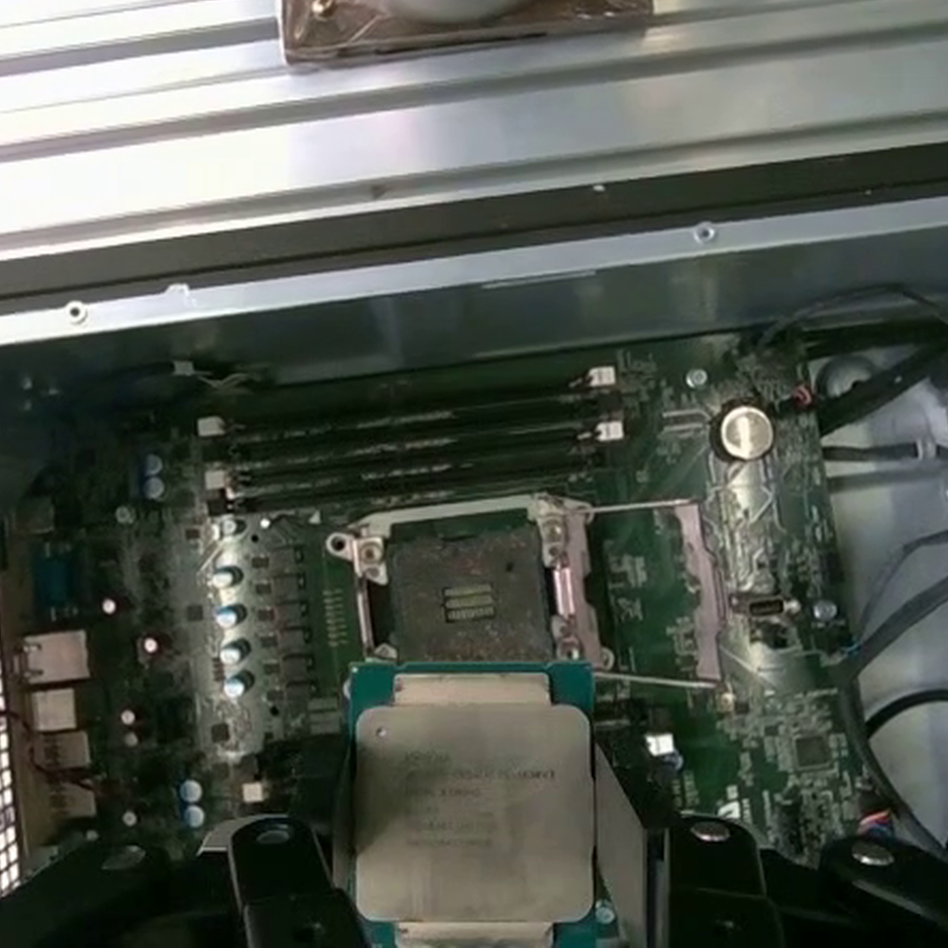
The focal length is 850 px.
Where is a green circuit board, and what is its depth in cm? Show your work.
Location: (199, 511)
Edges: (93, 666), (836, 589)
Size in the image = sqrt((836 - 93)^2 + (666 - 589)^2) = 747 px
True size ≈ 28.2 cm
Distance = focal length * true size / size in the image = 850 * 28.2 / 747 = 32.1 cm
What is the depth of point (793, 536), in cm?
32.4
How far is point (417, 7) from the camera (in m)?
0.352
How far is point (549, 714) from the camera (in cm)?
15.3
